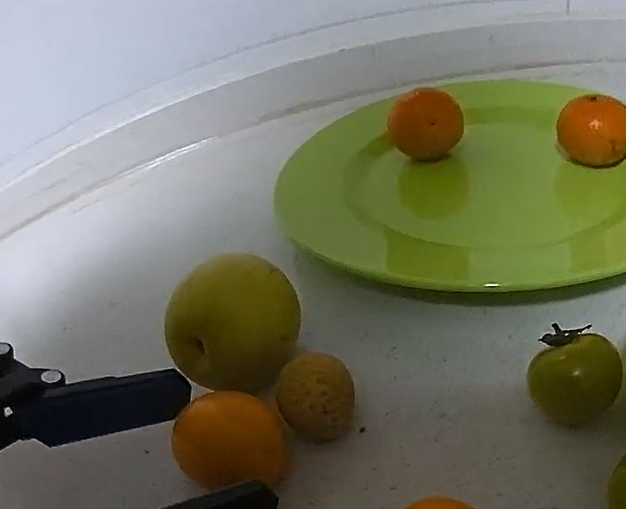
From the lens, the point at <336, 208> is about two hundred sixty millimetres away.
The distance of the point at <450, 349> from the point at <564, 160> is about one hundred forty-seven millimetres.
The point at <450, 349> sits one hundred eighty-four millimetres from the camera.
The camera sees the point at <564, 160> at a depth of two hundred sixty-five millimetres.
